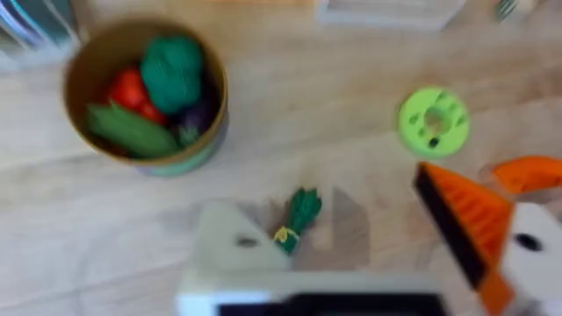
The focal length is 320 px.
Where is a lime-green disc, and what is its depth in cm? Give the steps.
Location: (434, 124)
Endpoints: (433, 87), (433, 157)
Size in pixels = 157 − 87 = 70 px
Actual size ≈ 9.2 cm
Distance from the camera = focal length × actual size ÷ size in pixels = 320 × 9.2 ÷ 70 = 42.1 cm
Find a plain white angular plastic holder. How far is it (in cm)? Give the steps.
Location: (416, 14)
Endpoints: (317, 15), (456, 15)
Size in pixels = 456 − 317 = 139 px
Actual size ≈ 18.5 cm
Distance from the camera = focal length × actual size ÷ size in pixels = 320 × 18.5 ÷ 139 = 42.6 cm
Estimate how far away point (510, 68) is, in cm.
45.9
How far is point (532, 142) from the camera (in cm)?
43.9
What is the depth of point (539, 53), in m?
0.47
